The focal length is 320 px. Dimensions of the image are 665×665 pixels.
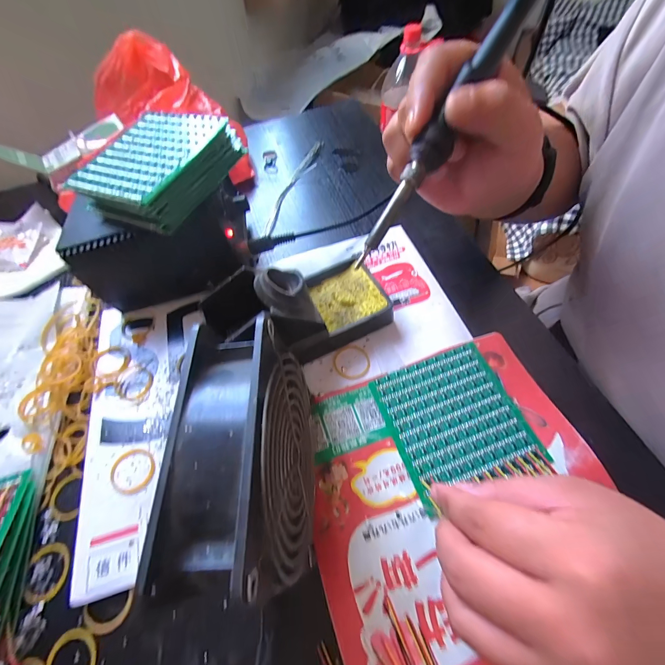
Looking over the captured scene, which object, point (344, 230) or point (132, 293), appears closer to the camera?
point (132, 293)

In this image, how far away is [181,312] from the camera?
32.5cm

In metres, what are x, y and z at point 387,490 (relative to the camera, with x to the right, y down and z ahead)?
(0.038, 0.109, 0.223)

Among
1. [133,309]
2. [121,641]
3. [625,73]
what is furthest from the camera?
[133,309]

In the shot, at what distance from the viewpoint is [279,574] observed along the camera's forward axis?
0.162 m

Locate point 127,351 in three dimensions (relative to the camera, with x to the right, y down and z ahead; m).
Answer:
(-0.194, 0.018, 0.304)

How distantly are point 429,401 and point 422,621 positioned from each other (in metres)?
0.132

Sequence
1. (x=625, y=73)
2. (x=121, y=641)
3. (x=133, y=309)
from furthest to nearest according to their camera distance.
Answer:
(x=133, y=309), (x=625, y=73), (x=121, y=641)

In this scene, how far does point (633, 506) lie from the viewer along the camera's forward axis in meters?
0.156

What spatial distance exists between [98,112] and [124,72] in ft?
0.239

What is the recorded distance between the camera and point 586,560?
0.125 meters

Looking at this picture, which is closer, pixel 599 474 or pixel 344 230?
pixel 599 474

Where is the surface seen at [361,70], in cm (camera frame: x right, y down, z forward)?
(8.8, -80.8, 99.2)

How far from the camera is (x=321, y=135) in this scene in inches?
18.98

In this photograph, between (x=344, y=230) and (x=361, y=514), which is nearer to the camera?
(x=361, y=514)

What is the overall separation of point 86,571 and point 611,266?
438 mm

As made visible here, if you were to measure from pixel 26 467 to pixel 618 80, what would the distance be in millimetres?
545

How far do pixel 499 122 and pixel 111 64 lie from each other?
0.547 m

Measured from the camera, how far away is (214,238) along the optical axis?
0.288m

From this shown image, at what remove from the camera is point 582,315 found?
1.014ft

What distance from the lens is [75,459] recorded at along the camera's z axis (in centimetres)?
25.2

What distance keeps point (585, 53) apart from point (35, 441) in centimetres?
72.7

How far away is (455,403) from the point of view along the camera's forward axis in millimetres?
246
